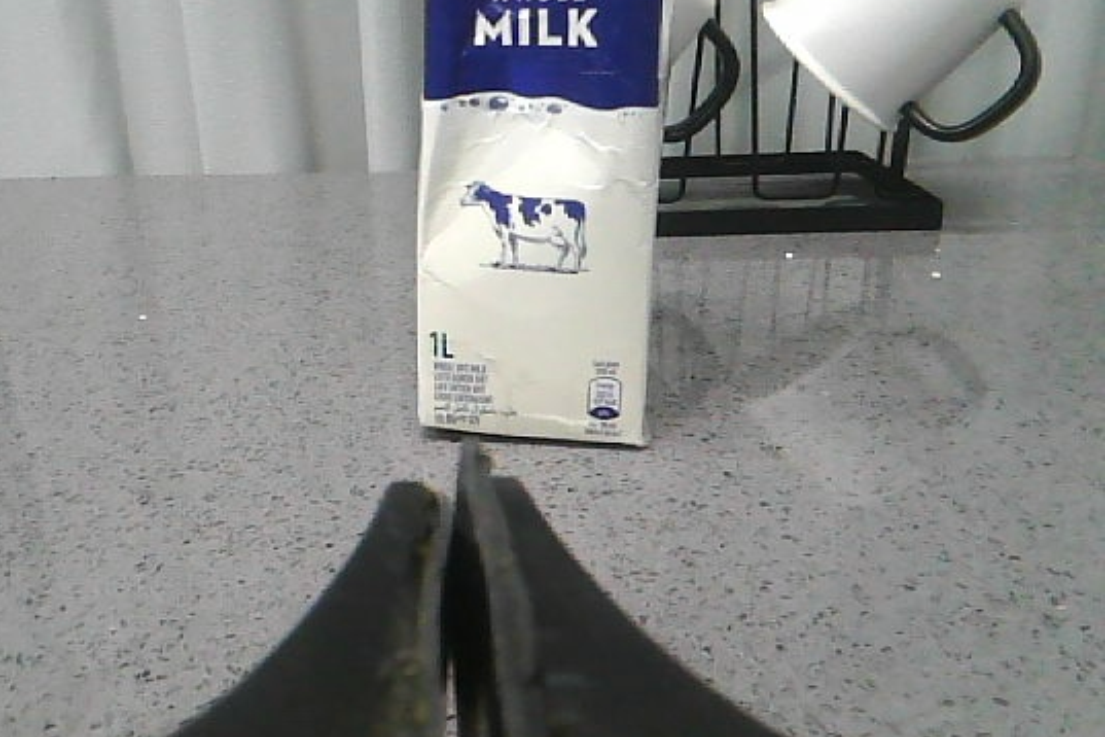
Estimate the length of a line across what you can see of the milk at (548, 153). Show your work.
Real size ≈ 6.9 cm
Endpoints: (423, 151), (660, 156)
Size in pixels = √((660 - 423)² + (156 - 151)²) = 237 px
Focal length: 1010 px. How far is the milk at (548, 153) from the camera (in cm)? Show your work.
Distance from the camera = focal length · real size / size in pixels = 1010 · 6.9 / 237 = 29.4 cm
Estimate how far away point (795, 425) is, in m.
0.34
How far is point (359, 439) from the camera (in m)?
0.34
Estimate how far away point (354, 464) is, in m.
0.33
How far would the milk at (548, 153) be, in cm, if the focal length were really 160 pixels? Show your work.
Distance from the camera = focal length · real size / size in pixels = 160 · 6.9 / 237 = 4.7 cm
